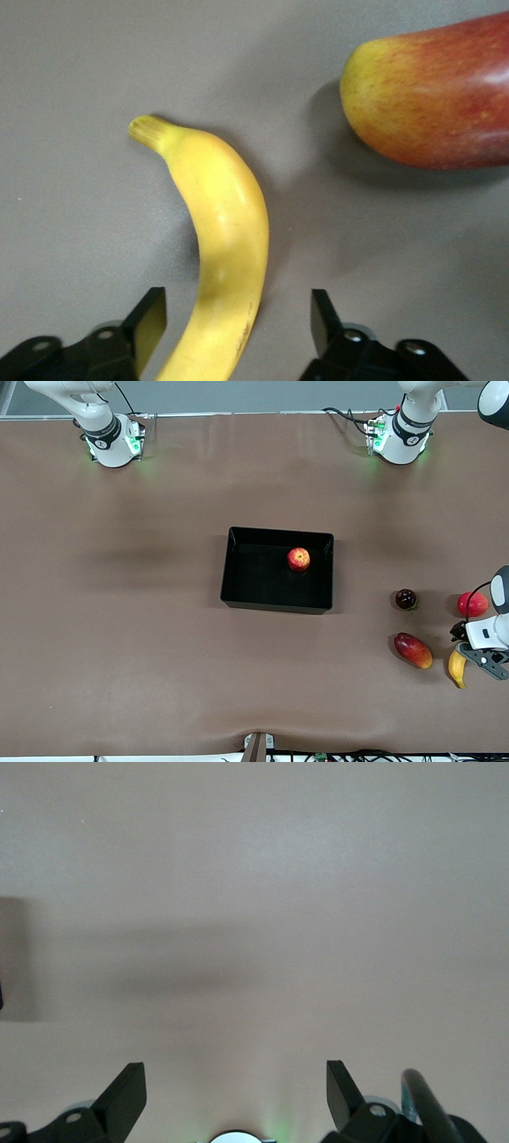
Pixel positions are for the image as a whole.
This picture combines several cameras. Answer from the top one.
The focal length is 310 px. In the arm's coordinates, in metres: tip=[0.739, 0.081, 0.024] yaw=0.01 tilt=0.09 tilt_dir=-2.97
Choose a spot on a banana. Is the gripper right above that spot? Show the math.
Banana: at (227, 238)
Going straight down, the gripper lands at: (237, 309)
Offset right in the picture ≈ -0.003 m
Offset up in the picture ≈ 0.041 m
Picture right, in the arm's axes = (cos(yaw), sin(yaw)) = (cos(0.01), sin(0.01)) = (1.000, 0.010)
Picture up, in the arm's axes = (-sin(yaw), cos(yaw)) = (-0.010, 1.000)
Move = offset right × picture right + offset up × picture up = -0.003 × (1.000, 0.010) + 0.041 × (-0.010, 1.000) = (-0.003, 0.041) m
New position = tip + move = (0.739, 0.081) + (-0.003, 0.041) = (0.736, 0.122) m
Length of the move = √((-0.003)² + 0.041²) = 0.041 m
Lined up (within 0.02 m)? 0.041 ≥ 0.02, so no
